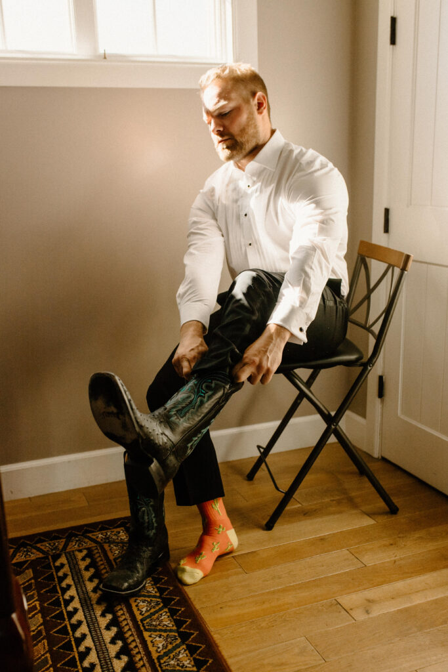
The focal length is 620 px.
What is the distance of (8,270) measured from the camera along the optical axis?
2.21 meters

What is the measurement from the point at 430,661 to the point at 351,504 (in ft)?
2.57

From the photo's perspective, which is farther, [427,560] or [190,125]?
[190,125]

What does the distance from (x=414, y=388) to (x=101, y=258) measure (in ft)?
4.18

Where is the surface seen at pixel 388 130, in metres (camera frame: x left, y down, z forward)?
(-0.62, -0.77, 2.34)

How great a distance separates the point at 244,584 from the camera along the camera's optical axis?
1748 millimetres

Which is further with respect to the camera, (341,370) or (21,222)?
(341,370)

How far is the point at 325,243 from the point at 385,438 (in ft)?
3.67

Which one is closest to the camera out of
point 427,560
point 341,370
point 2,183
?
point 427,560

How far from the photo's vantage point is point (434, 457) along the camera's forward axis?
2.26 m

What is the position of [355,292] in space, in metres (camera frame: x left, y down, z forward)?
(-0.55, -0.18, 2.60)

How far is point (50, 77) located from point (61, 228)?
1.67 feet

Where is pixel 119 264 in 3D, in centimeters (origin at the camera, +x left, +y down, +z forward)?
(39, -27, 234)

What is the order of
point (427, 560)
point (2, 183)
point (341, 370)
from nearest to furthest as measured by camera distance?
point (427, 560) → point (2, 183) → point (341, 370)

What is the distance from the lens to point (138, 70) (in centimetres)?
222

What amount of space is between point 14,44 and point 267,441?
5.90ft

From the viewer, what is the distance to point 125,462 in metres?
1.49

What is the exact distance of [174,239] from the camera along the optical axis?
2.39 meters

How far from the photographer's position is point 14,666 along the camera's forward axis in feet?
2.19

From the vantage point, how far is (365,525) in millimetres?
2037

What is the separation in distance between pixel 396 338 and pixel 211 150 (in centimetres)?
101

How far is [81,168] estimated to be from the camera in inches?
87.9

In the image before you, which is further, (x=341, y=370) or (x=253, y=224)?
(x=341, y=370)
